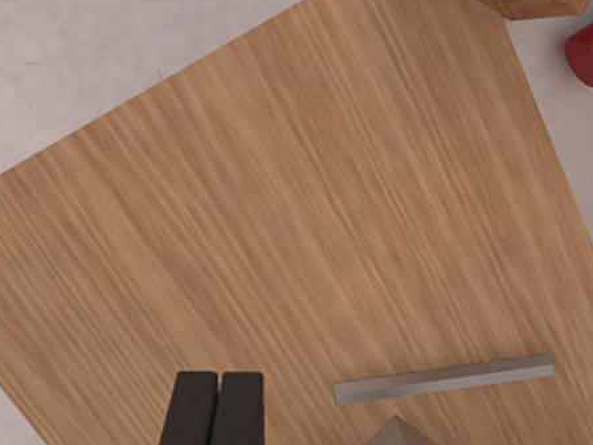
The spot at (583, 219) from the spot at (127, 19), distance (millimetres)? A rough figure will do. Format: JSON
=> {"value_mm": 157}
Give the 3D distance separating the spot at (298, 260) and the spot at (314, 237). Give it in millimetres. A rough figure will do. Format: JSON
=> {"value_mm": 9}
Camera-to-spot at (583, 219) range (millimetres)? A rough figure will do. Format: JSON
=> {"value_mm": 193}
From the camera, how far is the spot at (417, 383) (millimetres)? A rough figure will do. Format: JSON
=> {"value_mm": 198}
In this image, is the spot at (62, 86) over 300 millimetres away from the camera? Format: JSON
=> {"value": false}
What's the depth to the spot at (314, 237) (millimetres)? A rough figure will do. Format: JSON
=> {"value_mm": 188}
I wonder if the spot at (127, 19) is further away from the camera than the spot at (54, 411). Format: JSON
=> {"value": false}
